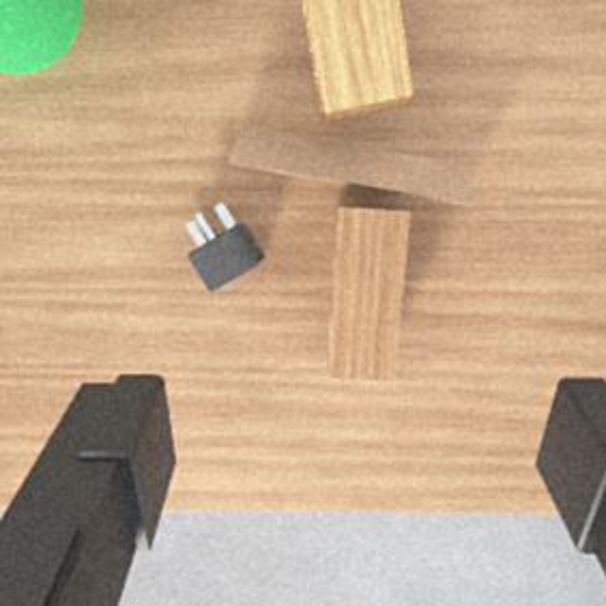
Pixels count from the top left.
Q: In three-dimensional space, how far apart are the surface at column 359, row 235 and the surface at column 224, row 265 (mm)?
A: 84
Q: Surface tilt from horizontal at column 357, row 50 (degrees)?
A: 0
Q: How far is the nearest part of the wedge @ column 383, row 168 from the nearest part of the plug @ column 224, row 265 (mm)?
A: 24
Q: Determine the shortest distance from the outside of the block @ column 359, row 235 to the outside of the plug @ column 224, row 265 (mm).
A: 45
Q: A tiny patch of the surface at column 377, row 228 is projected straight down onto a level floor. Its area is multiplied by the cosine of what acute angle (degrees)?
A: 0
